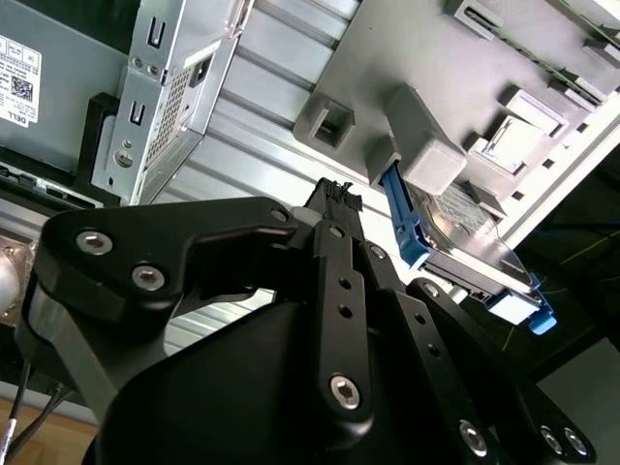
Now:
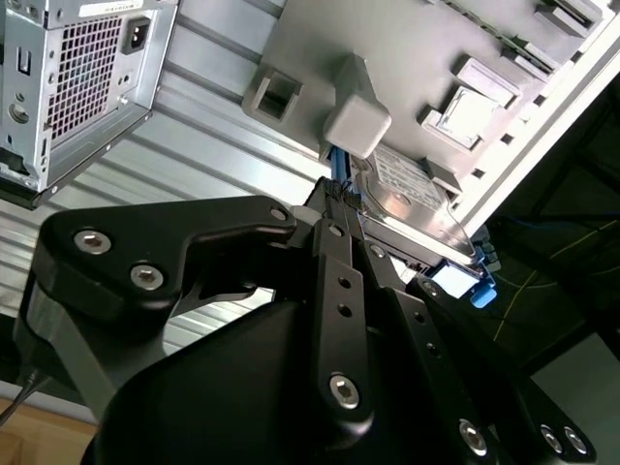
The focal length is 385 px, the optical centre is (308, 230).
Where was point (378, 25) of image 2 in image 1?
[431, 58]
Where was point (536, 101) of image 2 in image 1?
[579, 128]
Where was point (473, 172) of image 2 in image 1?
[513, 195]
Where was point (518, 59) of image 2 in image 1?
[568, 92]
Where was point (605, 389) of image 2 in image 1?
[616, 395]
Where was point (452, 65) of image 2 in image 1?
[500, 95]
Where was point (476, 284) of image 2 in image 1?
[535, 312]
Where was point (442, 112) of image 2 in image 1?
[488, 140]
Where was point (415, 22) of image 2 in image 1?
[466, 55]
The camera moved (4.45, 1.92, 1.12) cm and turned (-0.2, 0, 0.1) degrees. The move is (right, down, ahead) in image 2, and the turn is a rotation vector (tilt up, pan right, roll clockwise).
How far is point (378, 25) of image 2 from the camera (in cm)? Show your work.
In image 1: (431, 58)
Lens distortion: small
With the camera's turn undone = (431, 58) rotated by (0.2, 0, -0.1) degrees = (431, 56)
Parallax in x = 431 - 378 = 53 px
Pixels from centre = 431 - 308 = 123 px
Depth = (focal length * move right - pixels from centre * move ahead) / parallax = (385 * 4.45 - 123 * 1.12) / 53 = (1713.25 - 137.76) / 53 = 1575.49 / 53 = 29.7 cm
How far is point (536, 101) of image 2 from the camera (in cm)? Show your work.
In image 1: (579, 128)
Lens distortion: small
With the camera's turn undone = (579, 128) rotated by (0.2, 0, -0.1) degrees = (579, 126)
Parallax in x = 579 - 536 = 43 px
Pixels from centre = 579 - 308 = 271 px
Depth = (focal length * move right - pixels from centre * move ahead) / parallax = (385 * 4.45 - 271 * 1.12) / 43 = (1713.25 - 303.52) / 43 = 1409.73 / 43 = 32.8 cm
